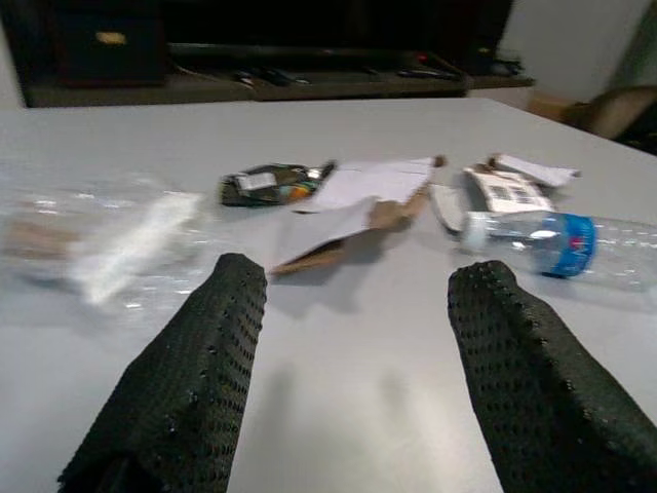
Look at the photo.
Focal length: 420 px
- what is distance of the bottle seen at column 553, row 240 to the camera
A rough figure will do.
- 32 centimetres
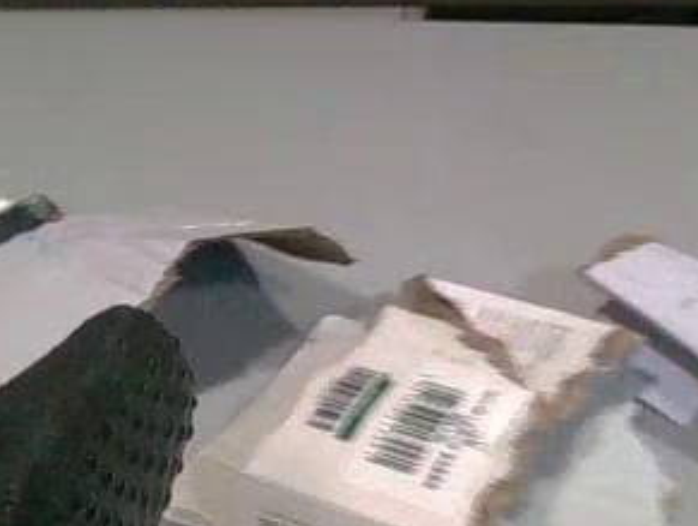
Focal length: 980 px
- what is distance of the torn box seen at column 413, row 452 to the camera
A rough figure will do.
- 22 centimetres
